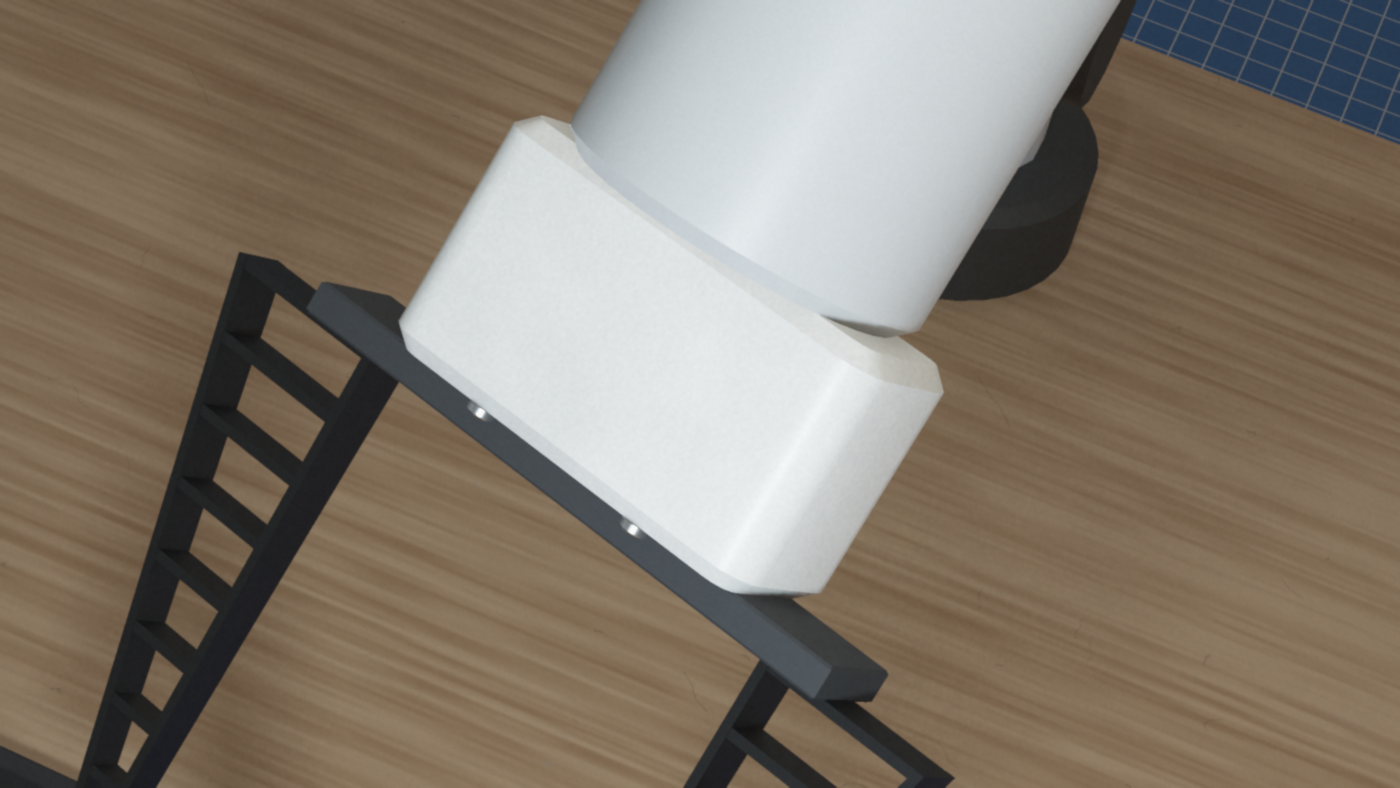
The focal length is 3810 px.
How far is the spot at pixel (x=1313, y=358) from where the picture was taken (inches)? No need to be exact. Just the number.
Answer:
41
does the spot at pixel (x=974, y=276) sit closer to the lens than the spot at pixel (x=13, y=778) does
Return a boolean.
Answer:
false
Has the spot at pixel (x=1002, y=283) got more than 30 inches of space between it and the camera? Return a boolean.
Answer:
true
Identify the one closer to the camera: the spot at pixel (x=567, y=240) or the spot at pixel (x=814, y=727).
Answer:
spot at pixel (x=567, y=240)
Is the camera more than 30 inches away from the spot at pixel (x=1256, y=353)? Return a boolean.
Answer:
true
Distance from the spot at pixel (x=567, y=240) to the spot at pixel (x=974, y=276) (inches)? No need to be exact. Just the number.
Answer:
18
